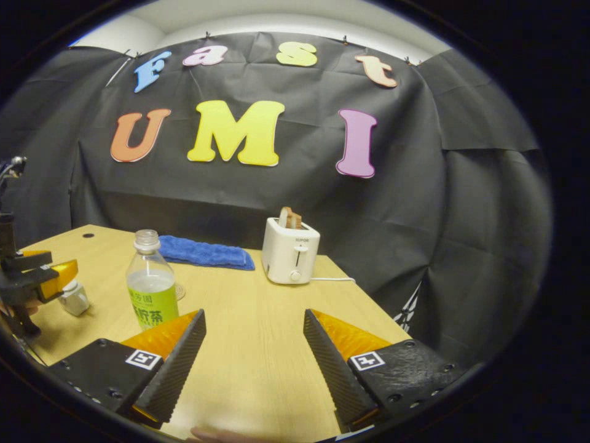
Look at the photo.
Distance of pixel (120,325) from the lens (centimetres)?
19.0 cm
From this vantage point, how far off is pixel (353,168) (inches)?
26.0 in
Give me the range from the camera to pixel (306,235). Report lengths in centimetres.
48.6 cm
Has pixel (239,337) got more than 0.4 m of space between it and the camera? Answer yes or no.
no
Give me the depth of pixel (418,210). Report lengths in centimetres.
65.7 cm
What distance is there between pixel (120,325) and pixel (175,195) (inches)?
23.5 in
